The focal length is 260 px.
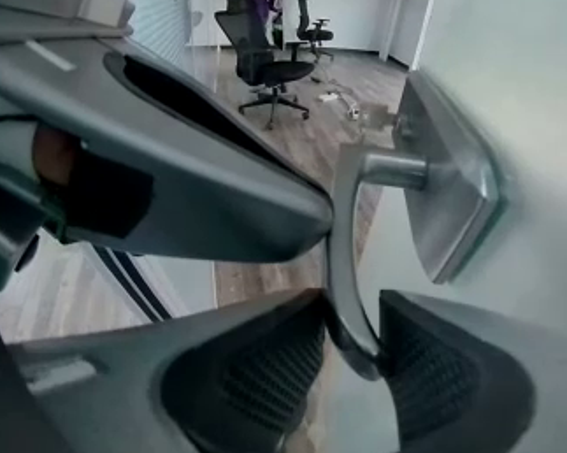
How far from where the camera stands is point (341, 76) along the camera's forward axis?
304.4 centimetres

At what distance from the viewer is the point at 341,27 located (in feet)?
11.795

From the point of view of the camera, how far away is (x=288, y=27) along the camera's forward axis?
11.401 feet

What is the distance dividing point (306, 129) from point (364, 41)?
327.6 cm

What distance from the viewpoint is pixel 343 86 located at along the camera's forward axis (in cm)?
279.6

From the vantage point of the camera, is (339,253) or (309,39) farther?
(309,39)

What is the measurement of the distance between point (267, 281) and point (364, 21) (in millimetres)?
4641

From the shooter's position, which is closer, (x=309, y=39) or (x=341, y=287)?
(x=341, y=287)

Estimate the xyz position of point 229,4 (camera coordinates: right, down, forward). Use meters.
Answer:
(-0.569, -1.787, 1.752)

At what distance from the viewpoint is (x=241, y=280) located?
125.2 centimetres

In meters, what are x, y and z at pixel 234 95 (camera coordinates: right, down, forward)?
(-0.508, -1.189, 2.314)

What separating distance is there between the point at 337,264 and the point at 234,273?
47.53 inches

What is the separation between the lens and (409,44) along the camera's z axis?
3.403 meters

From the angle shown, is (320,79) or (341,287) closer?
(341,287)

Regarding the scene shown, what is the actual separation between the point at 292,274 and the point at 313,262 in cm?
12.3

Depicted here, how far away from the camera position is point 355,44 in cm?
385.3

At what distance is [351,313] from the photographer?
0.339ft

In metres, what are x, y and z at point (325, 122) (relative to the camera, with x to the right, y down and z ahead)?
(0.351, -0.917, 2.194)

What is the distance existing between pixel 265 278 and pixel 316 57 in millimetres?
3509

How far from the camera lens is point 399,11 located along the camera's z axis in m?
3.268

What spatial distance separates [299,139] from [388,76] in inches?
96.86
